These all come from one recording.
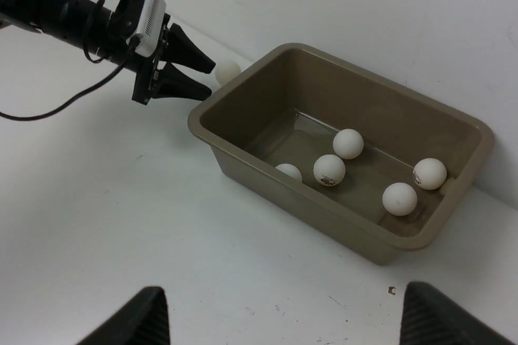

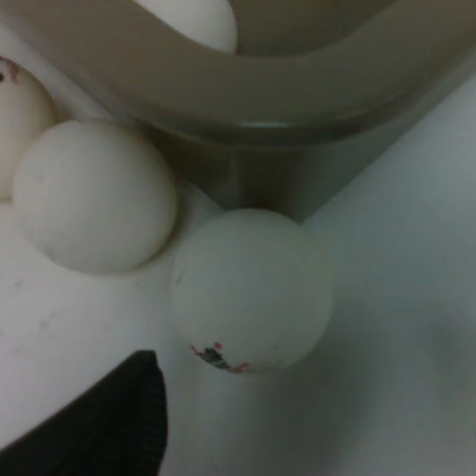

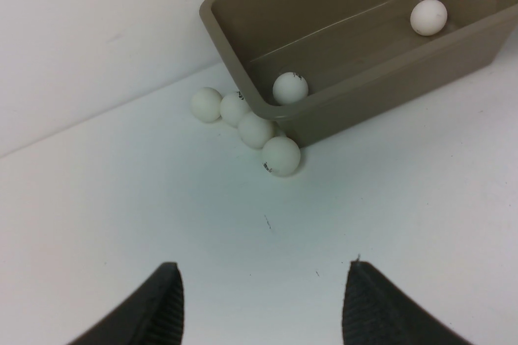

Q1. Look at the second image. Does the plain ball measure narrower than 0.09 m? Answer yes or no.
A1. yes

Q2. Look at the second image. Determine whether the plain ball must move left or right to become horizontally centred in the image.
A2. right

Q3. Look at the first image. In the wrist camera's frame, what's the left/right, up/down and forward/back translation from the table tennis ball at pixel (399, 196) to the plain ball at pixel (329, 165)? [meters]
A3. left 0.077 m / up 0.039 m / forward 0.034 m

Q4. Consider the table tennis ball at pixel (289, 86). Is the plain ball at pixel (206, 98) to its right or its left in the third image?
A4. left

